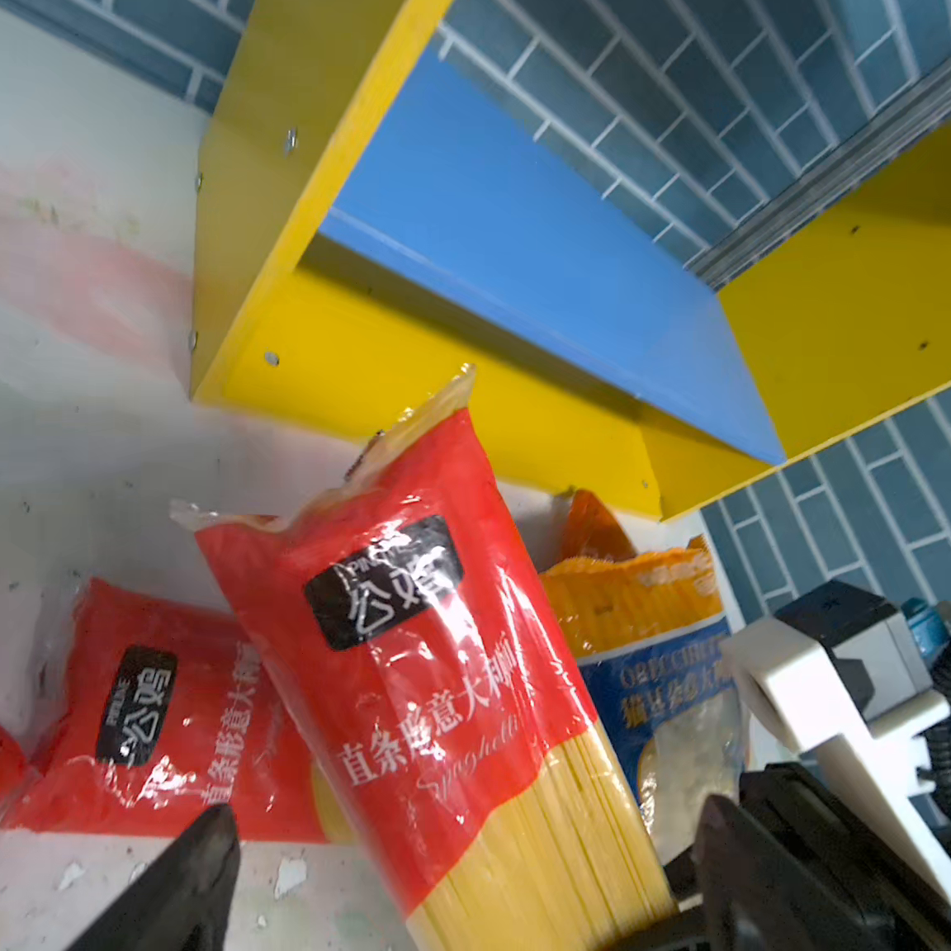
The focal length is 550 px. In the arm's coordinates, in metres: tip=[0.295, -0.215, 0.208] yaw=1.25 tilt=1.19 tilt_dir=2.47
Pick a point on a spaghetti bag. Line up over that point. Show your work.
Spaghetti bag: pixel (388, 598)
Going straight down, the gripper lands at: (123, 873)
Offset right in the image ≈ 0.004 m
Offset up in the image ≈ 0.052 m
Image right, in the arm's axes = (cos(yaw), sin(yaw)) = (cos(1.25), sin(1.25)) = (0.315, 0.949)
Image up, in the arm's axes = (-sin(yaw), cos(yaw)) = (-0.949, 0.315)
Move = offset right * image right + offset up * image up = 0.004 * (0.315, 0.949) + 0.052 * (-0.949, 0.315) = (-0.048, 0.020) m
New position = tip + move = (0.295, -0.215) + (-0.048, 0.020) = (0.247, -0.195) m
Length of the move = sqrt((-0.048)^2 + 0.020^2) = 0.052 m
Lined up before moving (within 0.02 m)? 0.052 >= 0.02, so no
